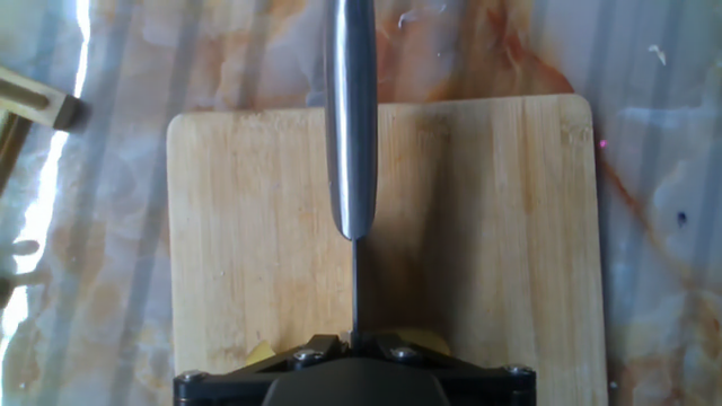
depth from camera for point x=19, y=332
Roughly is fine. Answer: 29cm.
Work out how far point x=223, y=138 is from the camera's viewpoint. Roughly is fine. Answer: 28cm.
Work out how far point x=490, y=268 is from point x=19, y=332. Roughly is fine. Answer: 27cm.
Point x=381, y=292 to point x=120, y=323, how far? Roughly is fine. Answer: 15cm.
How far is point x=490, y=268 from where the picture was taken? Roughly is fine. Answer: 28cm.
